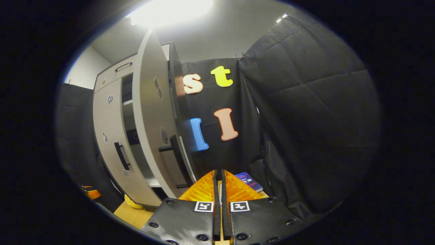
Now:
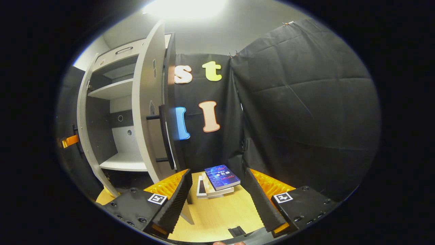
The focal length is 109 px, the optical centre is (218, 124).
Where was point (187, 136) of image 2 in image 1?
[206, 146]
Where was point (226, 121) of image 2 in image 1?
[244, 126]
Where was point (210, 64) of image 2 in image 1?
[219, 69]
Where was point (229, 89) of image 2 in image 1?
[243, 93]
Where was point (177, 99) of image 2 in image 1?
[191, 110]
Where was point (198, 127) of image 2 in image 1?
[216, 137]
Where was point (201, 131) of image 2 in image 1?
[219, 140]
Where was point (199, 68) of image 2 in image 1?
[209, 75]
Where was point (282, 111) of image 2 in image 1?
[301, 112]
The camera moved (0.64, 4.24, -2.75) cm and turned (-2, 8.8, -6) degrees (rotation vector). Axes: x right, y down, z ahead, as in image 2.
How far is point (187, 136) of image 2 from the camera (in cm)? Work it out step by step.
Same point in image 1: (206, 146)
Lens distortion: small
Without the rotation = (206, 146) rotated by (2, -8.8, 6) degrees = (187, 140)
Parallax in y = 140 - 136 = 4 px, too small to triangulate
Depth ≈ 88.0 cm
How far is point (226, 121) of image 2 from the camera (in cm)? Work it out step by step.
Same point in image 1: (244, 126)
Lens distortion: small
Without the rotation = (244, 126) rotated by (2, -8.8, 6) degrees = (227, 124)
Parallax in y = 124 - 121 = 3 px, too small to triangulate
Depth ≈ 107.4 cm
